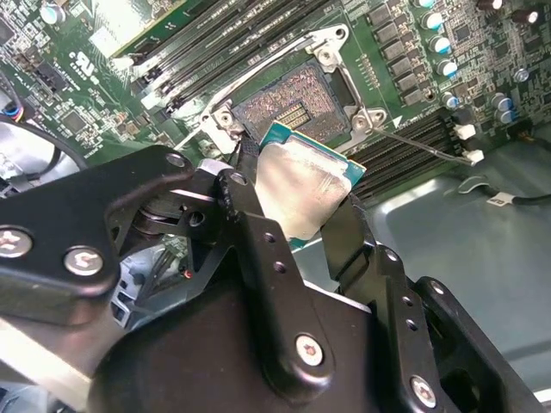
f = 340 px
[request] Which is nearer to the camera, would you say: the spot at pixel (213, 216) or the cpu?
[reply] the spot at pixel (213, 216)
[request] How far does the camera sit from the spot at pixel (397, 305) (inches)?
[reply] ~3.5 inches
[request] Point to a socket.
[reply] (289, 102)
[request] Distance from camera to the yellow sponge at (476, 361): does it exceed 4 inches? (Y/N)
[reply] not in frame
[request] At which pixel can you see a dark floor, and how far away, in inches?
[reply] dark floor not visible
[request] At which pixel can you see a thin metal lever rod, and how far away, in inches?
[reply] (422, 145), 8.8 inches
